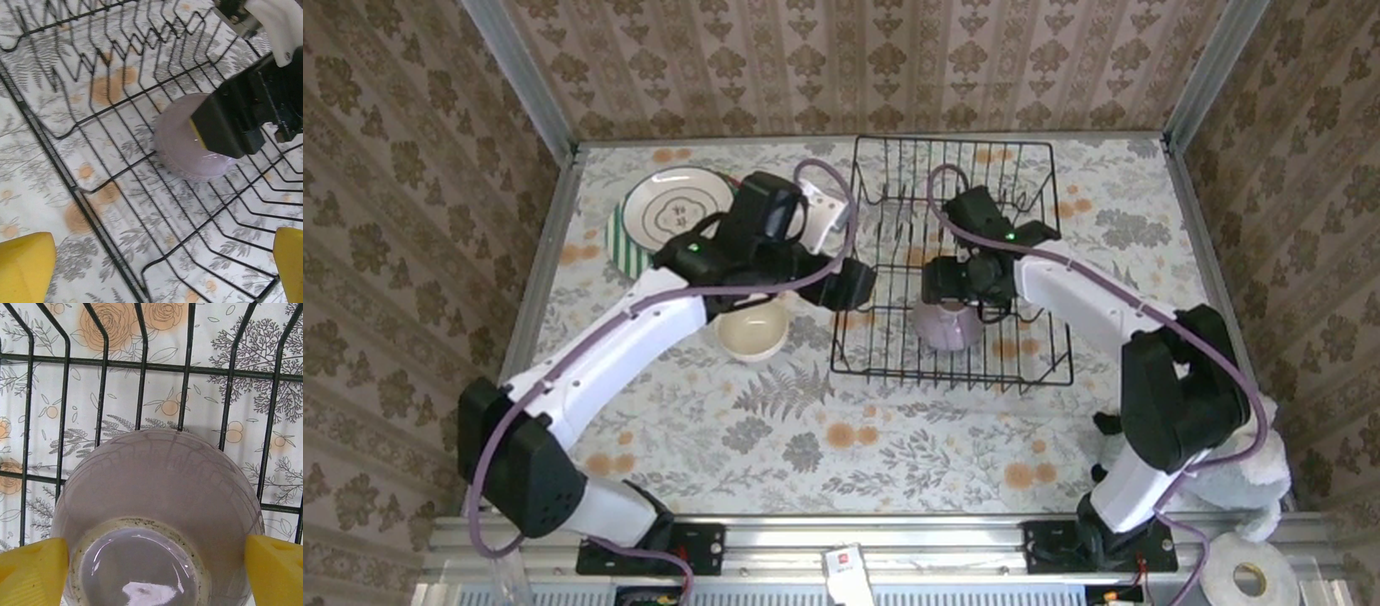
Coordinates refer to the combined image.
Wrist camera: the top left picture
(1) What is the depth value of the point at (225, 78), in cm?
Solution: ~41.0 centimeters
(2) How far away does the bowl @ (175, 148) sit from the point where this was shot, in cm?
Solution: ~27.6 centimeters
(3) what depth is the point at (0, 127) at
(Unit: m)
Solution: ~0.305 meters
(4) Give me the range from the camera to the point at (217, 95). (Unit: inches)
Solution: ~7.5 inches
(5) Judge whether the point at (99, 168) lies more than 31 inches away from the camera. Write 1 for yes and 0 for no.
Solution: 0
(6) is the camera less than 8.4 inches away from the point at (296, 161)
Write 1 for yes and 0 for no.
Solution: 0
